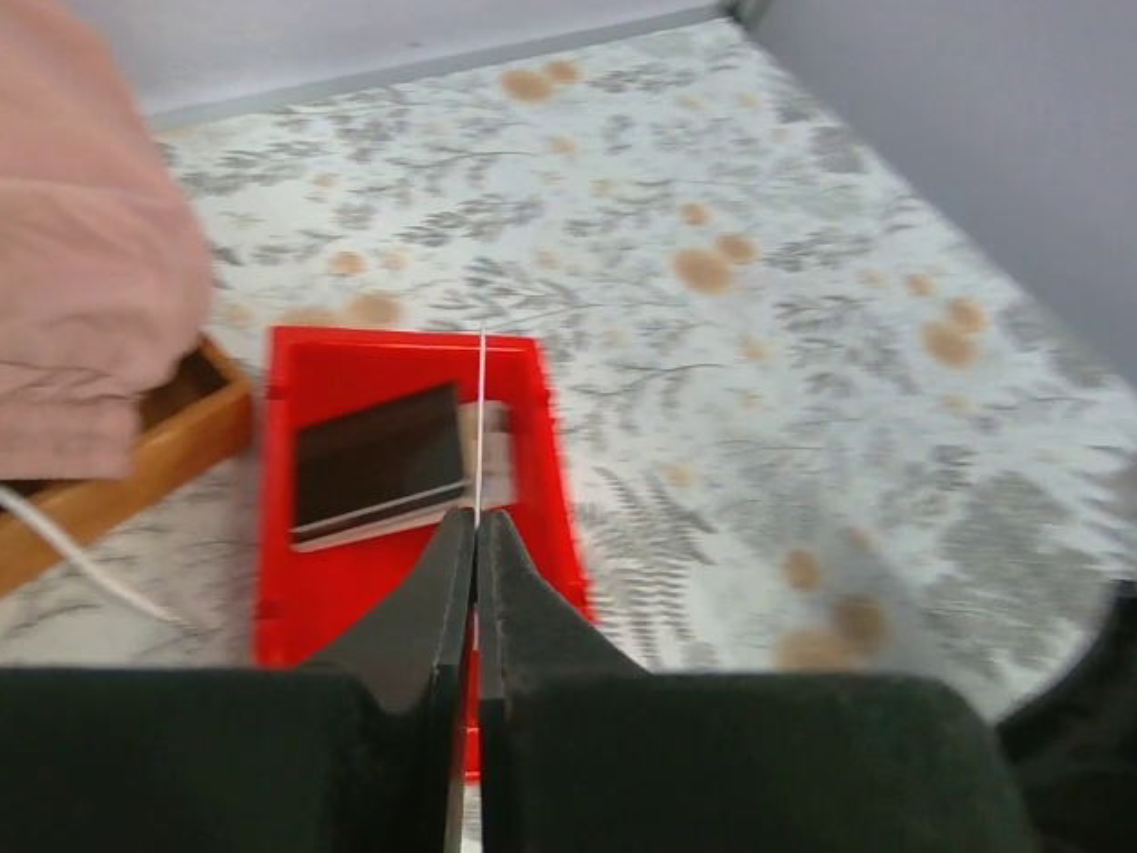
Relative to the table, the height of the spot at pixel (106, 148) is 4.0 inches.
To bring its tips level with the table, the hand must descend 8.3 inches.
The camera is 13.6 inches above the table.
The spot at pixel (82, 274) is 3.9 inches above the table.
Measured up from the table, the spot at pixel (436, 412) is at 2.2 inches.
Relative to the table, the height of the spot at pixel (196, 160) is 0.0 inches.
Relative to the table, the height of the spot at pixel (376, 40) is 0.7 inches.
